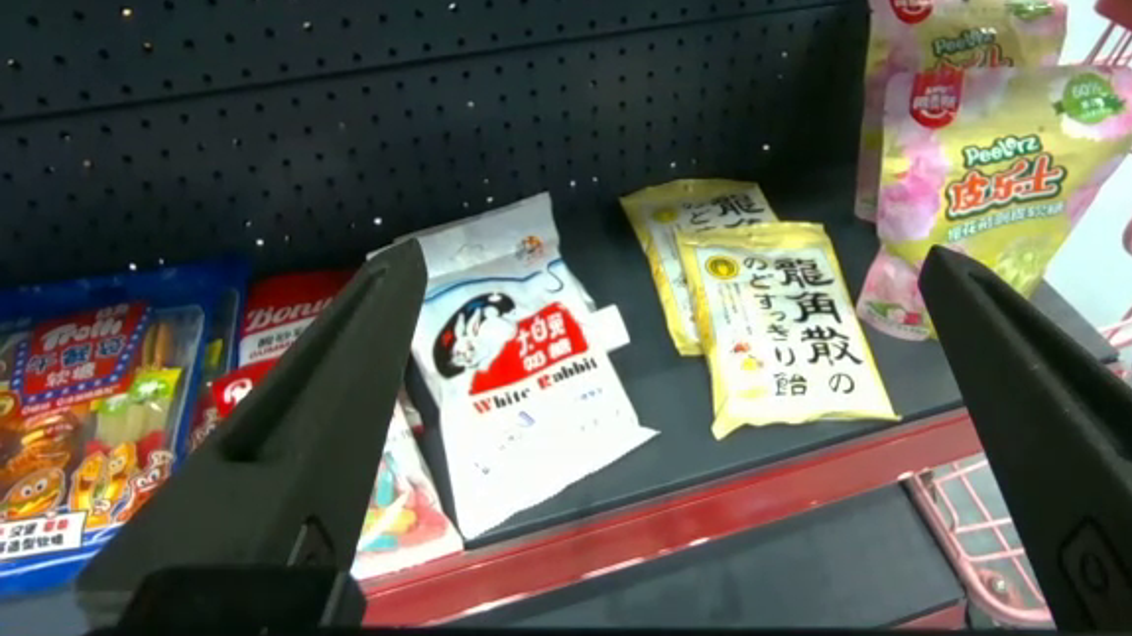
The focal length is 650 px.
How wide is the white candy bag @ (540, 422) from the gripper's point of view? -> 116 millimetres.
Need the white candy bag @ (540, 422)'s length. -> 209 millimetres.
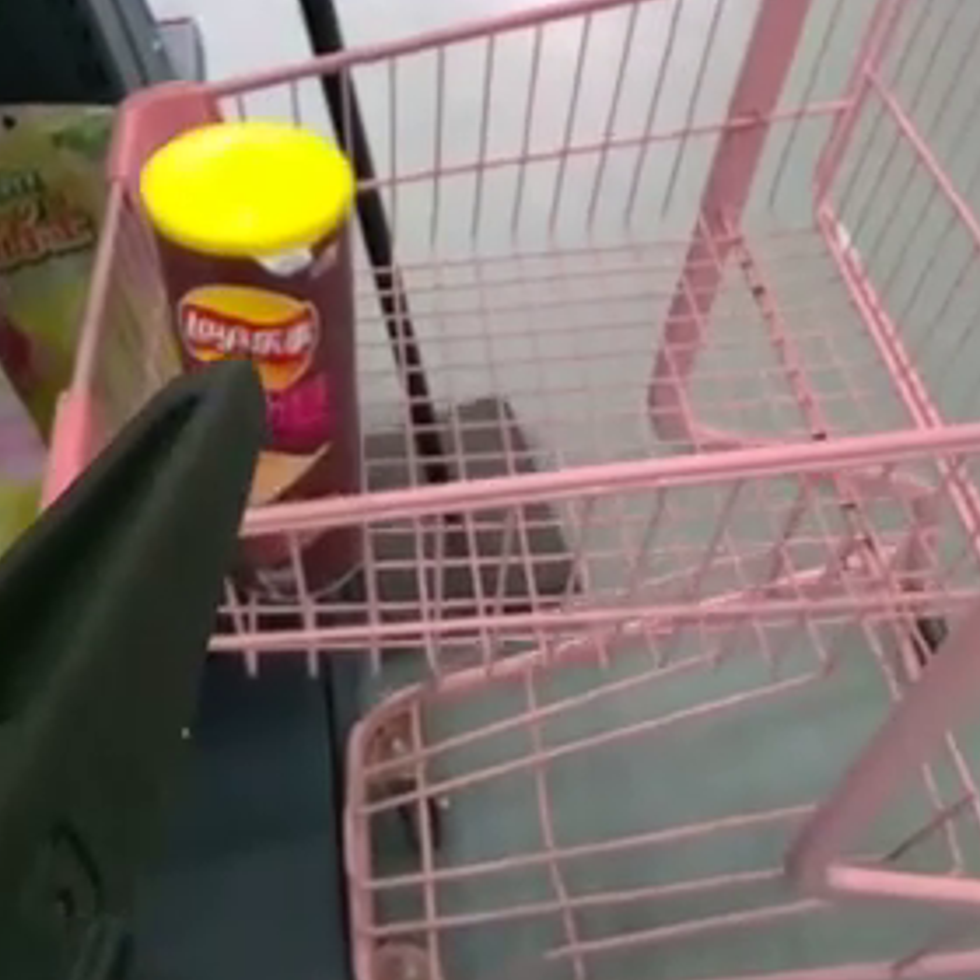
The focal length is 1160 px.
How wide is the yellow lid from the gripper's point of view? -> 67 millimetres.
